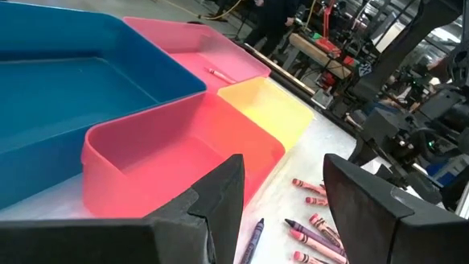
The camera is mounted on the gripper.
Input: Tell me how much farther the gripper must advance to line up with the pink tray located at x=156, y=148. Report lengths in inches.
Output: 6.7 inches.
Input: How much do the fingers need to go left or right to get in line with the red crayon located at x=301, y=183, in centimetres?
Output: 5.4 centimetres to the right.
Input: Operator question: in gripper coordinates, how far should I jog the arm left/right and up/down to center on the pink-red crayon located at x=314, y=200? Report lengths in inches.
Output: 2.8 inches to the right, 7.4 inches down.
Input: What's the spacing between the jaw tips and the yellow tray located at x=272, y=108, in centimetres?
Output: 43.6 centimetres.
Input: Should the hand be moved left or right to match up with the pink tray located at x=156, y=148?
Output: Left.
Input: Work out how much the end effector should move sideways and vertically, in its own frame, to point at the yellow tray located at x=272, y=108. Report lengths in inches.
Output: 0.6 inches to the right, 4.0 inches down.
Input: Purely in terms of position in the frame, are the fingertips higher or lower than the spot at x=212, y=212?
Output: Higher.
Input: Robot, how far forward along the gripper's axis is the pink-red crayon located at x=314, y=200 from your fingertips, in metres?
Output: 0.228 metres.
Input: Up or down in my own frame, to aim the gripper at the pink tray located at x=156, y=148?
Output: Down.
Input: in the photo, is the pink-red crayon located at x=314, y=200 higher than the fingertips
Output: No.
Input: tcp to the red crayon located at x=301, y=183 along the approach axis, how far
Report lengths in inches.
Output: 10.1 inches.
